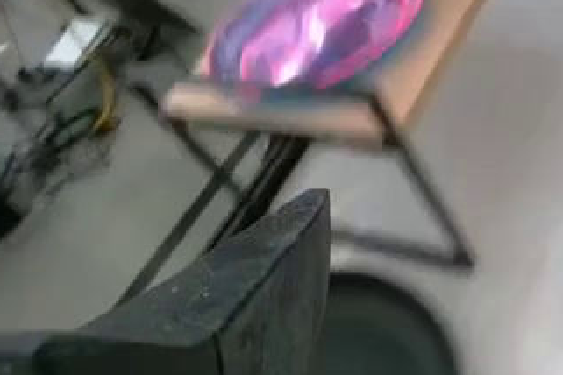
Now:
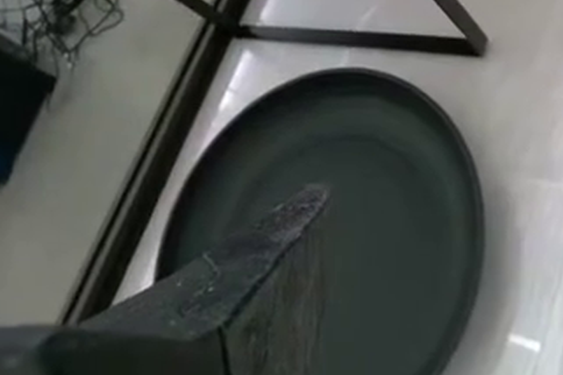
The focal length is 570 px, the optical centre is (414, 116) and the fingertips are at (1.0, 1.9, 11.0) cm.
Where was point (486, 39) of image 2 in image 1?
[477, 257]
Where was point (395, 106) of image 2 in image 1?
[390, 307]
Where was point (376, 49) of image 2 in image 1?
[374, 253]
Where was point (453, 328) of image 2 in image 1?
out of view
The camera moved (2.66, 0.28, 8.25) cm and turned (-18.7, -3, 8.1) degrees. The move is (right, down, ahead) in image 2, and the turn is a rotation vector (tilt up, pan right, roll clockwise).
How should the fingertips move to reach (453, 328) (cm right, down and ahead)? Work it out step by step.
Same point in image 1: out of view, so can't triangulate
Estimated depth ≈ 23.7 cm
Right of the camera = (x − centre x) × depth ÷ focal length = (453 − 414) × 23.7 ÷ 570 = 1.6 cm
Down from the camera = (y − centre y) × depth ÷ focal length = (328 − 116) × 23.7 ÷ 570 = 8.8 cm
From the fingertips = (right, down, depth) − fingertips = (1.6, 8.8, 23.7) − (1.0, 1.9, 11.0) = (0.6, 6.9, 12.7) cm
Between the fingers? no
